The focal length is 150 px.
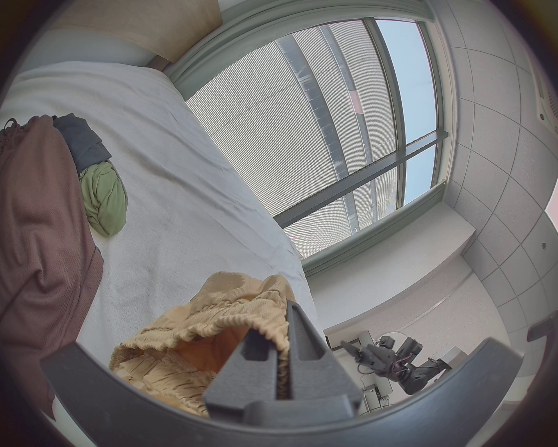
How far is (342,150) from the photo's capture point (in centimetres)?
127.7

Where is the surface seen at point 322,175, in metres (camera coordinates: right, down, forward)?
(0.439, -0.476, 1.419)

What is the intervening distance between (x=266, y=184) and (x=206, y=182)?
830 millimetres

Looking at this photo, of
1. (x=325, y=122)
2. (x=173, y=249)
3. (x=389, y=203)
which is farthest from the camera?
(x=389, y=203)

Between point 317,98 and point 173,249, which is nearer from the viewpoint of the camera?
point 173,249

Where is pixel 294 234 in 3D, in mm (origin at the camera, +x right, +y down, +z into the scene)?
(185, 127, 1691)

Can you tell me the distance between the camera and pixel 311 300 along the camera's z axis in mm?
1174

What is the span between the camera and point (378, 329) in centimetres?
162.6

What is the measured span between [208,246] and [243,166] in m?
0.955

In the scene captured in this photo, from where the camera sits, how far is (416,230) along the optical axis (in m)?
1.769

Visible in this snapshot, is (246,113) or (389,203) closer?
(246,113)

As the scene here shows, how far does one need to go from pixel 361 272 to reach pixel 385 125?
1.821 metres

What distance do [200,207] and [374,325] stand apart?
2.531m

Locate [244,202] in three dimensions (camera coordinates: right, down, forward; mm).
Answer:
(-205, -127, 891)

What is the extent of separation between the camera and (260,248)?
781mm

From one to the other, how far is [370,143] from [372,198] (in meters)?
0.650

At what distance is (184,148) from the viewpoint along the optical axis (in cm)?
51.6

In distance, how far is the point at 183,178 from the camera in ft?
1.424

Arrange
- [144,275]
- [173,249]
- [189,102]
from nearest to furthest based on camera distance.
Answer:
[144,275] < [173,249] < [189,102]

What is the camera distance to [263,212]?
117.7 cm

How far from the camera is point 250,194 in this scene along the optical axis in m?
1.105

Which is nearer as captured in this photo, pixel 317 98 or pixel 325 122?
pixel 317 98

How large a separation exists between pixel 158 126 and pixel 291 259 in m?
1.186
